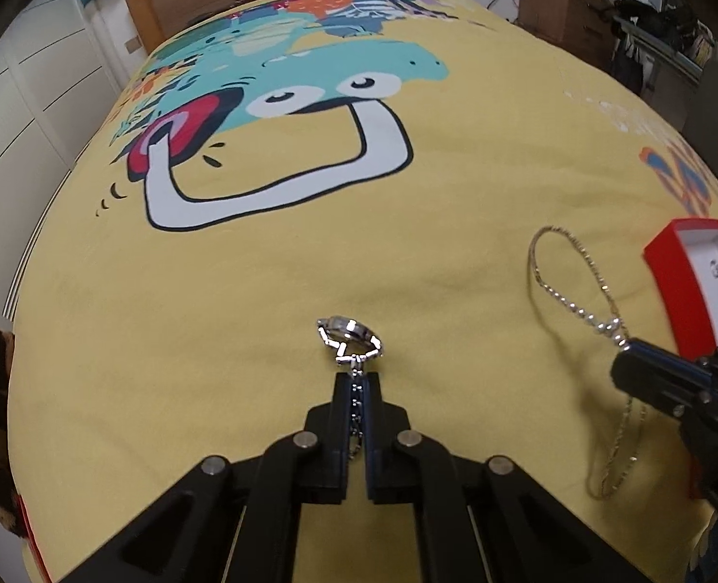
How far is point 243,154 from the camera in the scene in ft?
0.742

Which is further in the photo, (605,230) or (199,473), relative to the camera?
(605,230)

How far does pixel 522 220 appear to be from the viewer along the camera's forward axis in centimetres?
16.4

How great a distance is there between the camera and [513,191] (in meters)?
0.174

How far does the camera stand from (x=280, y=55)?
395 mm

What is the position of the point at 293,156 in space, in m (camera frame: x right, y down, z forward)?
(-0.051, -0.106, 0.212)

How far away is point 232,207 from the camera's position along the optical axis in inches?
7.76

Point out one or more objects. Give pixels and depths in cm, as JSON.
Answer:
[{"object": "watch", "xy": [350, 340], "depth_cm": 13.6}, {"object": "bed", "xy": [265, 292], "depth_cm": 16.3}]

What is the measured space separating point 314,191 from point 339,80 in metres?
0.196

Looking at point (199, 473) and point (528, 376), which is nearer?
point (199, 473)

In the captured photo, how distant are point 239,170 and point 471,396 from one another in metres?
0.230

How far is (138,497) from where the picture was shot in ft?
0.363

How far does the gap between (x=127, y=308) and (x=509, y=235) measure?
266mm

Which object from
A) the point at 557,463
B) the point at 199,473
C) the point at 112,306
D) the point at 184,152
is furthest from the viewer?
the point at 184,152

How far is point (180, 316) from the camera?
0.163 m

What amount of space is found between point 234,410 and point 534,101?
1.302 feet

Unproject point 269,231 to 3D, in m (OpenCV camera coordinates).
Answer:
(-0.057, -0.038, 0.181)

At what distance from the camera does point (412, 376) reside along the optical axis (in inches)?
5.29
